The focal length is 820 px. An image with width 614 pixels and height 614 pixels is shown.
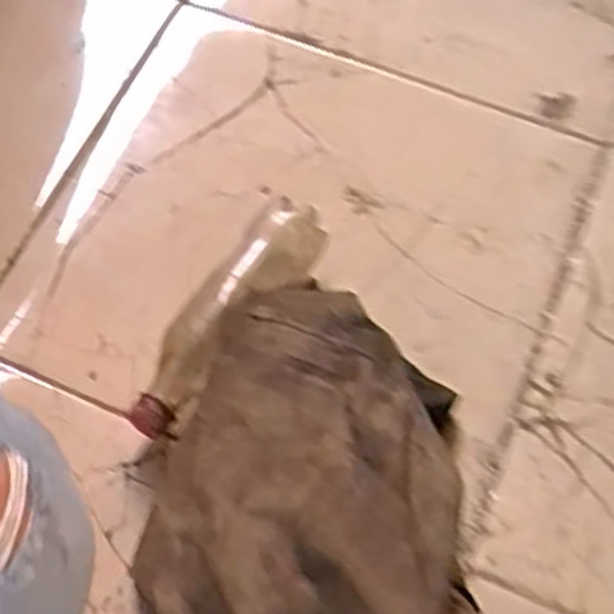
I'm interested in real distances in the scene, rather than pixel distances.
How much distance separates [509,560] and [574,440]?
0.105 m

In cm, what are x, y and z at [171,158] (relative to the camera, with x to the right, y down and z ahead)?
(-11.8, -12.6, 70.6)

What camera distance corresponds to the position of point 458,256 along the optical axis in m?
0.696

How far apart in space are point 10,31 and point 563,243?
540 mm

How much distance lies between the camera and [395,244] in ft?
2.271

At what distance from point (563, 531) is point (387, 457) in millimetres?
170

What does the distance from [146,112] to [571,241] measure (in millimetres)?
372

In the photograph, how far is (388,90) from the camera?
2.553 ft

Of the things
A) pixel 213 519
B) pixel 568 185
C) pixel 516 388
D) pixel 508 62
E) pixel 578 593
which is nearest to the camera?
pixel 213 519

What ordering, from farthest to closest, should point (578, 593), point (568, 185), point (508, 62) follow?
point (508, 62) → point (568, 185) → point (578, 593)

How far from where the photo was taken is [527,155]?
2.494 feet

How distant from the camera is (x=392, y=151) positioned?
0.736 m

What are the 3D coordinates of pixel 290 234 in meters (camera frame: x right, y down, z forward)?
(-0.015, -0.052, 0.620)

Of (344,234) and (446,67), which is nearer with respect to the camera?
(344,234)

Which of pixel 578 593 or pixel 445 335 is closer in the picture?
pixel 578 593

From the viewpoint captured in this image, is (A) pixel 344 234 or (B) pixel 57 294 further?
(A) pixel 344 234

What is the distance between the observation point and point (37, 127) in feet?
2.361

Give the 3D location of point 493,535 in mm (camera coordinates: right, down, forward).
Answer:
(127, 160, 587)

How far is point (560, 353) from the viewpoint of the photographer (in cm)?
66.2

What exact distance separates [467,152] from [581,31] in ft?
0.671

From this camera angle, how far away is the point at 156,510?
1.705 feet

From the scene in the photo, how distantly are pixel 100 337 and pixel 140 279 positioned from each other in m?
0.057

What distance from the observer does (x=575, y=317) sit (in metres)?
0.681
